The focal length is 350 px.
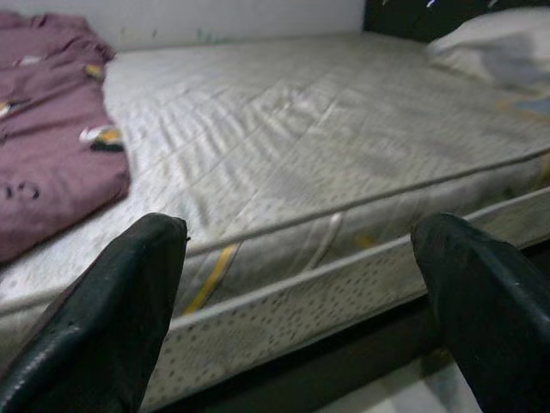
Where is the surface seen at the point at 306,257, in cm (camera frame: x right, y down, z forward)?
(3.9, 6.8, 43.0)

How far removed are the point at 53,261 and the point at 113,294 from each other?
387mm

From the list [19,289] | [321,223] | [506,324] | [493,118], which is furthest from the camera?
[493,118]

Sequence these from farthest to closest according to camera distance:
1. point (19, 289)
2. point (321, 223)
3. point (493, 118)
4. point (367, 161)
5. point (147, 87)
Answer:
point (147, 87), point (493, 118), point (367, 161), point (321, 223), point (19, 289)

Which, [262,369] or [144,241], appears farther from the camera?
[262,369]

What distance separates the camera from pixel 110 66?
1179 millimetres

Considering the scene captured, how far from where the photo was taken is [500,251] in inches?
2.85

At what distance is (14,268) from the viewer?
371 mm

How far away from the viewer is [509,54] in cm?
91.8

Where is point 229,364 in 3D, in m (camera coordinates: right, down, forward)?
(-0.059, 0.210, 0.455)

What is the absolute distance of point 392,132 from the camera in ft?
2.179

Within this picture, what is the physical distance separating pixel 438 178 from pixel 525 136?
0.269 metres

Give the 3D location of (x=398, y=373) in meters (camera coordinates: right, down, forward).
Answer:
(0.250, 0.345, 0.705)

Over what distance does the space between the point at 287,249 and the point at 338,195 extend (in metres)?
0.113

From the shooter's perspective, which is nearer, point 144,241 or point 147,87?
point 144,241

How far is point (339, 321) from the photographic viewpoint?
0.517 metres

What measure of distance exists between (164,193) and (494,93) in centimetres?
84.7

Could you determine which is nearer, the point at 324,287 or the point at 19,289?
the point at 19,289

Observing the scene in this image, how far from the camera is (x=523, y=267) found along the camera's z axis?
0.068 m

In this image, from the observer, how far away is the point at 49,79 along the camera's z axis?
88.2 centimetres

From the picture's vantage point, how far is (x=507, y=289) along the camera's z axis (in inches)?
2.54

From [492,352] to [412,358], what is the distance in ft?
2.452

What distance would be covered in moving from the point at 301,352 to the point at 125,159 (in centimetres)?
40.6
